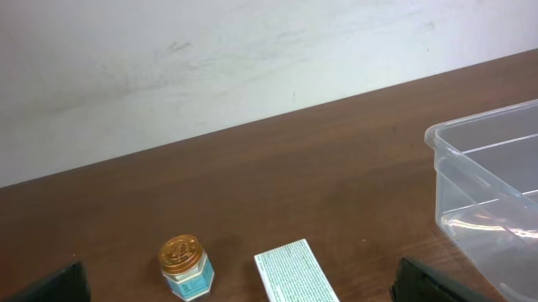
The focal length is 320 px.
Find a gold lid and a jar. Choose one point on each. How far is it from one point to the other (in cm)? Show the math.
Gold lid: pixel (181, 250), depth: about 28.8 cm
Jar: pixel (188, 272), depth: about 27.7 cm
Offset across the image: about 1.9 cm
Depth offset = 28.8 - 27.7 = 1.1 cm
Total distance = sqrt(offset across the image^2 + depth offset^2) = sqrt(1.9^2 + 1.1^2) = 2.2 cm
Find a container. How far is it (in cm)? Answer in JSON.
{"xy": [492, 146], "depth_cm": 28.2}
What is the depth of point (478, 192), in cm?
23.5
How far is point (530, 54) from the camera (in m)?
0.587
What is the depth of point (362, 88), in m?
0.613
